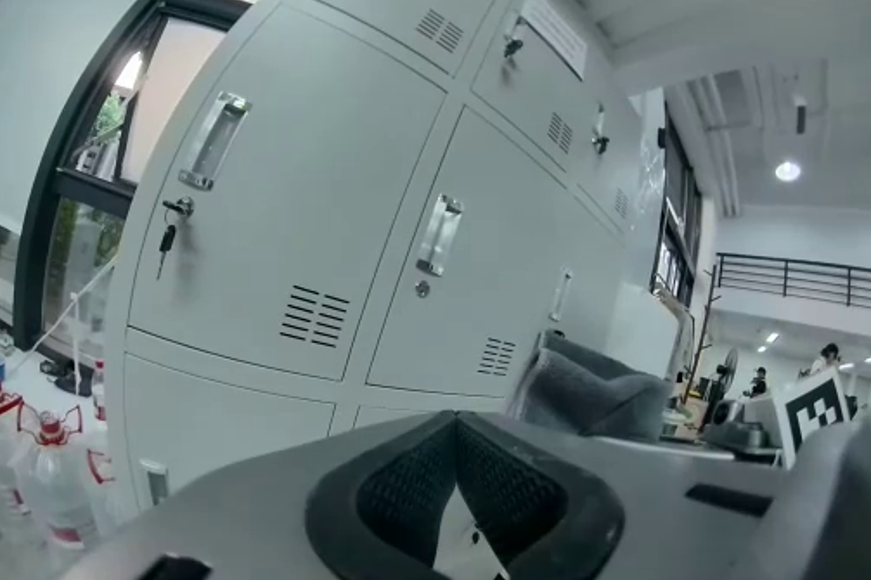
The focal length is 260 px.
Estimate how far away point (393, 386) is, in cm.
34.4
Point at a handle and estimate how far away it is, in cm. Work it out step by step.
Position in the image: (437, 243)
Edge pixels: (427, 271), (452, 198)
Size in pixels = sqrt((452 - 427)^2 + (271 - 198)^2) = 77 px
Physical size: about 10.7 cm
Depth = focal length * physical size / size in pixels = 260 * 10.7 / 77 = 36.1 cm
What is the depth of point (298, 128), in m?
0.244
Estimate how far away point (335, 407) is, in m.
0.306
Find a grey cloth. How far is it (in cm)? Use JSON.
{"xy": [575, 390], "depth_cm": 14.8}
